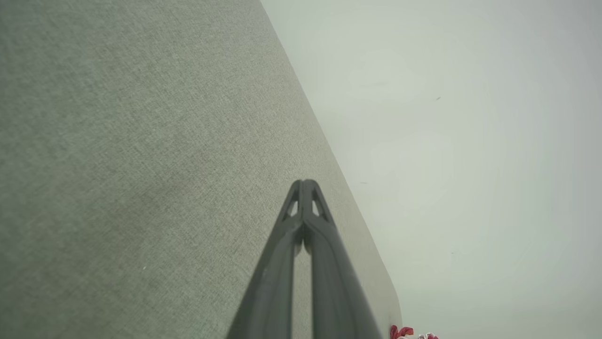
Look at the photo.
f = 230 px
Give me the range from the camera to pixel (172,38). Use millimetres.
160 mm, roughly.
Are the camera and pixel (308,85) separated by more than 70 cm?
no
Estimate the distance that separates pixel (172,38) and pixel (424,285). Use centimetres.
approx 106 cm
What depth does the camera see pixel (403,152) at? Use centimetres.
Roughly 60 cm.
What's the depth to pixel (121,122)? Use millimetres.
Close to 121 mm.
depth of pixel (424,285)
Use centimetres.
The camera is 86 cm from pixel (424,285).
